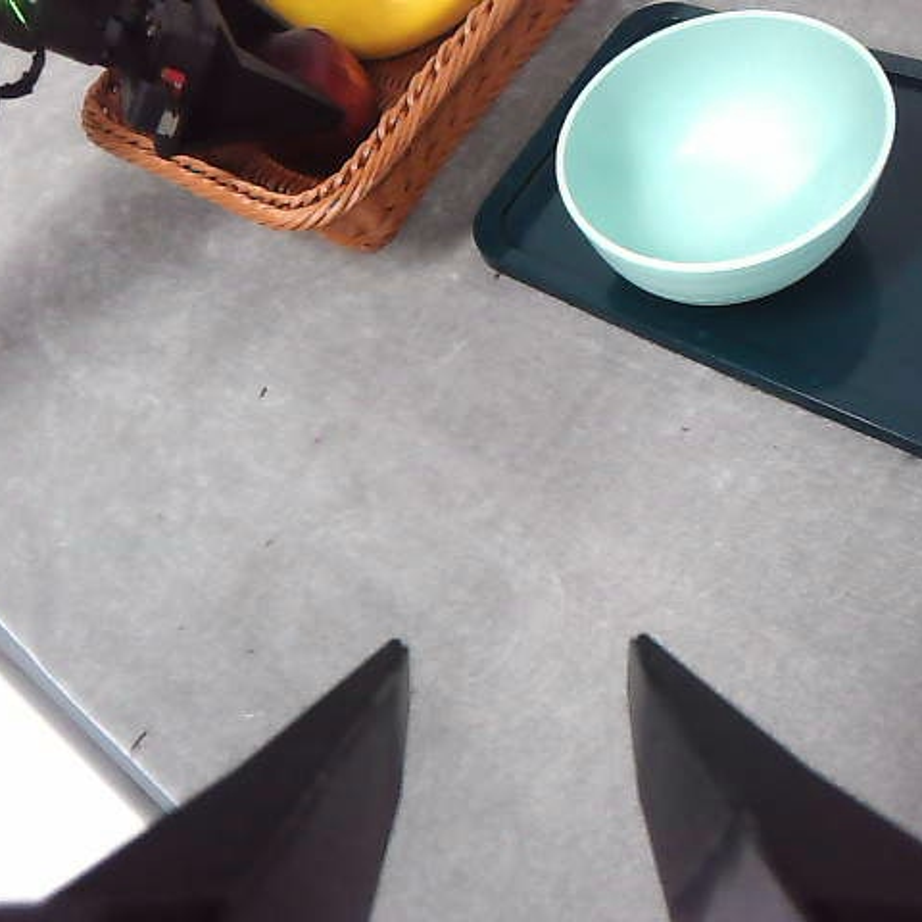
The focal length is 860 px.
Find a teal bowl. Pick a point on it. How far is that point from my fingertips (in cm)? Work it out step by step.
Where the fingertips would meet: at (521, 666), depth ≈ 12.3 cm
Teal bowl: at (723, 152), depth ≈ 36.8 cm
Forward = object depth - fingertip depth = 36.8 - 12.3 = 24.5 cm
Right of the fingertips ≈ 8.7 cm
Down from the fingertips ≈ -15.9 cm
Distance = √(forward² + right² + down²) = √(24.5² + 8.7² + (-15.9)²) = 30.5 cm
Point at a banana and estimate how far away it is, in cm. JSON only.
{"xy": [377, 33], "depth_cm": 43.2}
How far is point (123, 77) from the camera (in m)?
0.35
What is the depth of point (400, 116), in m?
0.37
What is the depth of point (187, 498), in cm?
39.0
